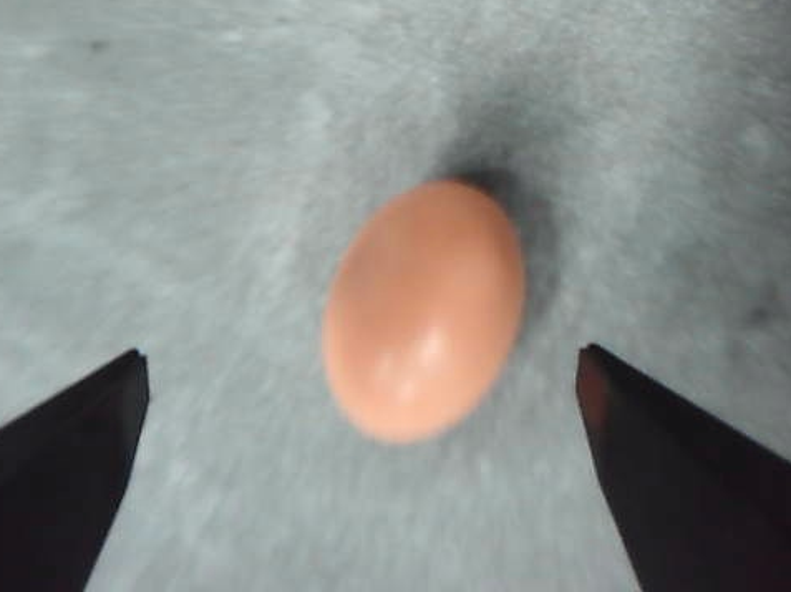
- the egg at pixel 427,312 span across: 43 mm.
